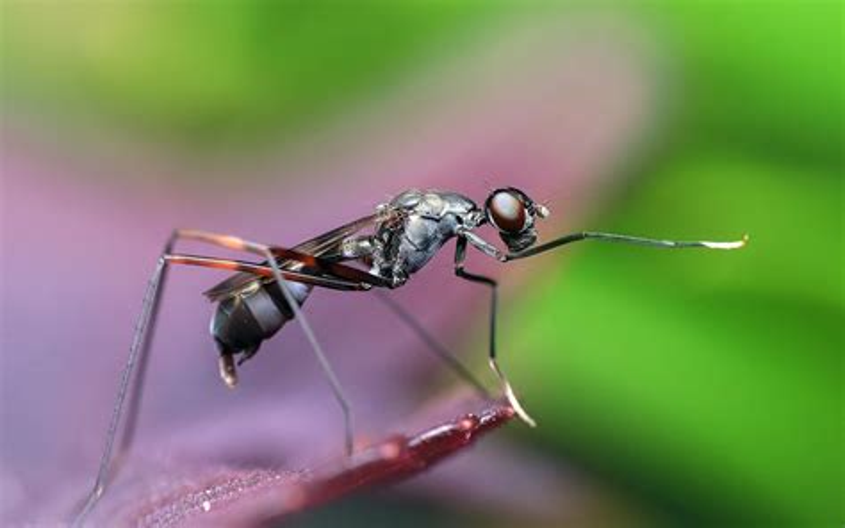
Q1. The stilt-legged fly at (323, 268) width? [inches] Leave out the unit.
A1. 0.2

Q2. How far away from the viewer does the stilt-legged fly at (323, 268) sit? [inches] Leave out the unit.
A2. 1.7

